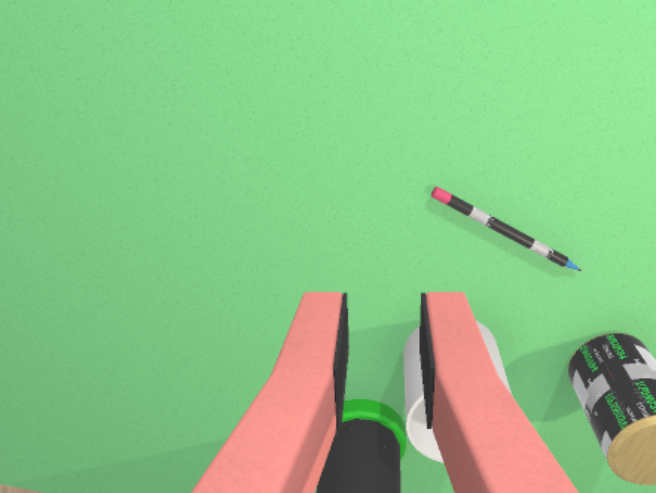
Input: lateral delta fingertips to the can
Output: 0.19 m to the right.
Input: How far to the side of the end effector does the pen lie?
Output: 0.09 m to the right.
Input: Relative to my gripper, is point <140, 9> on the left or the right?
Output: Left.
